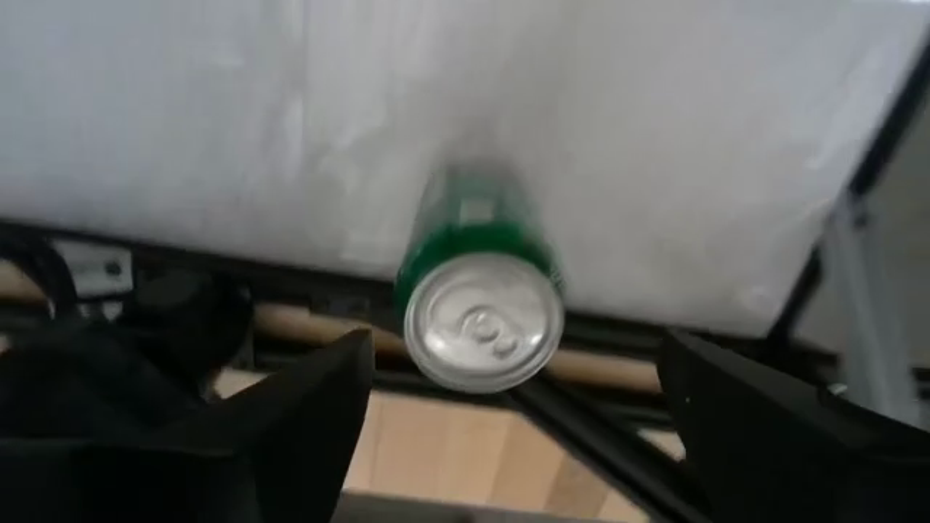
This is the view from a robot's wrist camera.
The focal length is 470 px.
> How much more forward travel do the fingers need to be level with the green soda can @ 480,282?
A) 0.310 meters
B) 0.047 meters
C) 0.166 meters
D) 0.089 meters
B
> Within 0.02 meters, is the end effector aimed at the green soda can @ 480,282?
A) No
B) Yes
B
